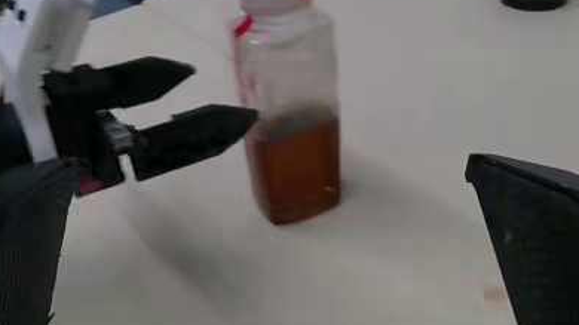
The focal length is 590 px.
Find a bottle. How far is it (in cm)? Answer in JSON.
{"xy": [284, 39], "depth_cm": 31.4}
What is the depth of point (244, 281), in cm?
34.9
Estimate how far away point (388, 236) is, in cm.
36.5
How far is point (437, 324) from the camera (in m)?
0.306
